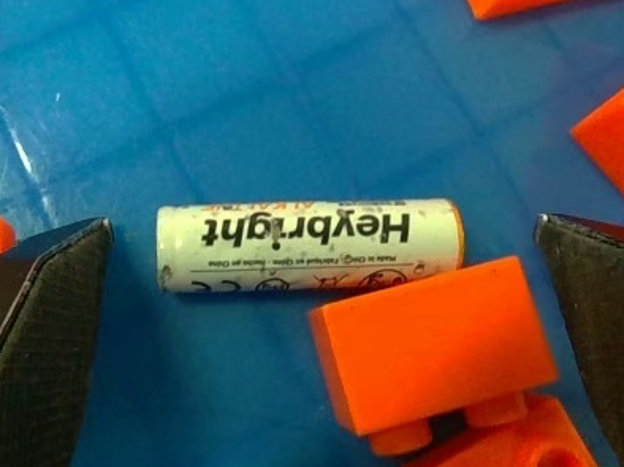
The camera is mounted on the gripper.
How far back from the lens is the surface at (251, 266)?
The camera sees the surface at (251, 266) at a depth of 0.101 m.
Tell me how far into the scene the surface at (526, 349) sits, measured from the camera.
From the viewpoint of this photo, the surface at (526, 349) is 0.102 m away.
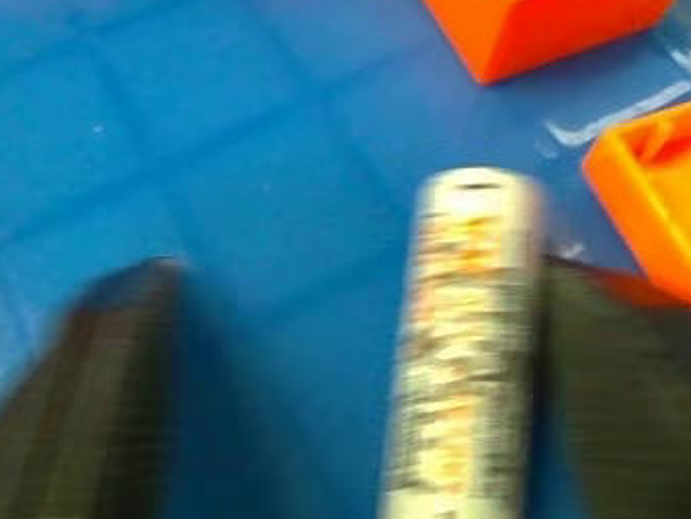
How far back from the lens is the surface at (679, 366)?
The camera sees the surface at (679, 366) at a depth of 0.077 m.
Tell me how far into the scene the surface at (253, 273) sits, measured from the camera.
From the viewpoint of this photo, the surface at (253, 273) is 0.111 m away.
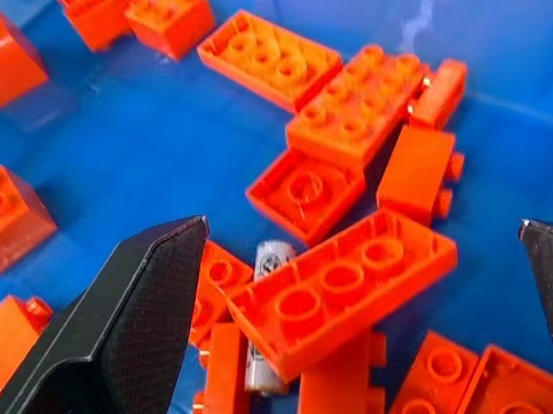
How far back from the lens is the surface at (328, 186)?
The camera sees the surface at (328, 186) at a depth of 0.166 m.
Tell me how far into the scene the surface at (222, 84) sits, measured from the camera.
From the viewpoint of this photo, the surface at (222, 84) is 0.213 m away.
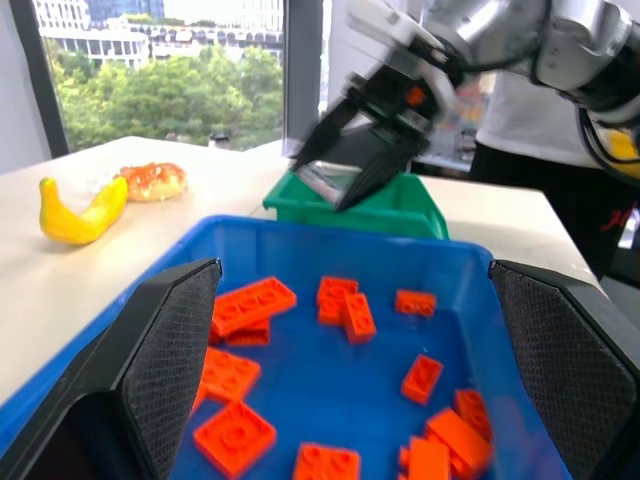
How far back from the lens is the surface at (390, 466)?
The camera sees the surface at (390, 466) at a depth of 0.206 m.
Tell me how far into the scene the surface at (187, 378) sits, measured from the camera.
From the viewpoint of this photo, the surface at (187, 378) is 0.077 m away.
